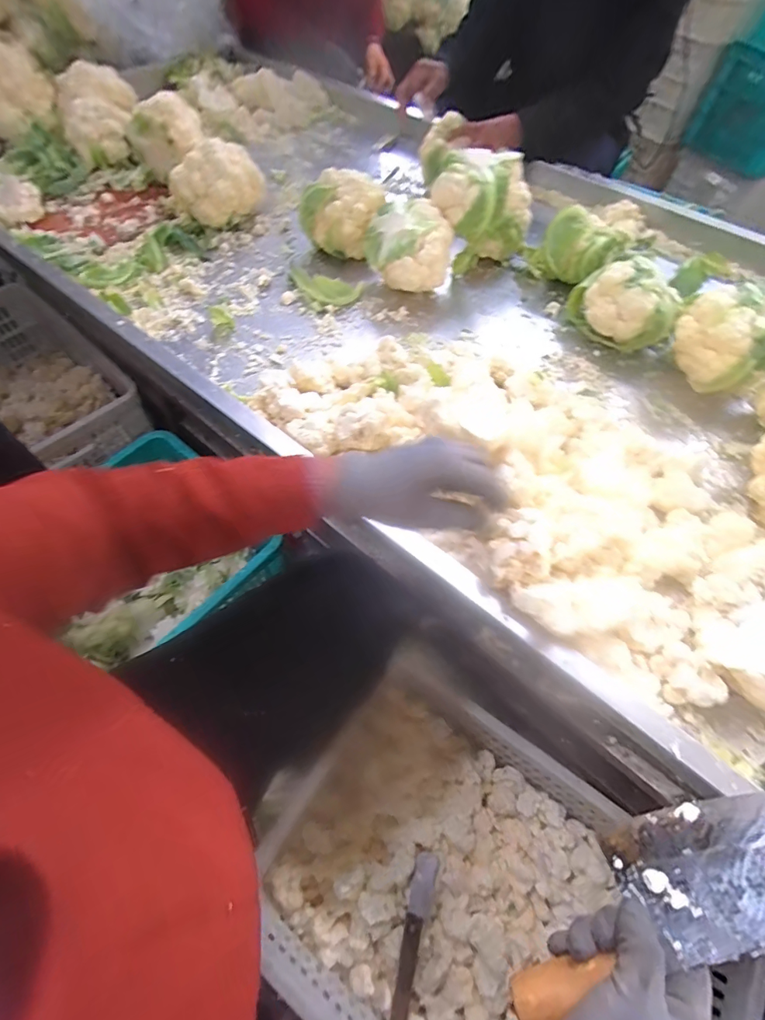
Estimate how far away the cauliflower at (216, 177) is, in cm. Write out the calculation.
Opposite edges: (187, 153), (253, 214)
Physical size: about 19.3 cm
Size in pixels = sqrt((253 - 187)^2 + (214 - 153)^2) = 90 px
Focal length: about 430 px
Distance = focal length * physical size / size in pixels = 430 * 19.3 / 90 = 92.2 cm
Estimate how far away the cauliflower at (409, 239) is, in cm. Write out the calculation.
Opposite edges: (412, 197), (412, 293)
Physical size: about 18.3 cm
Size in pixels = 293 - 197 = 96 px
Distance = focal length * physical size / size in pixels = 430 * 18.3 / 96 = 82.0 cm
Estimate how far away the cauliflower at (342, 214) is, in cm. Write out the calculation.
Opposite edges: (355, 169), (323, 252)
Physical size: about 18.0 cm
Size in pixels = sqrt((355 - 323)^2 + (252 - 169)^2) = 89 px
Distance = focal length * physical size / size in pixels = 430 * 18.0 / 89 = 87.0 cm
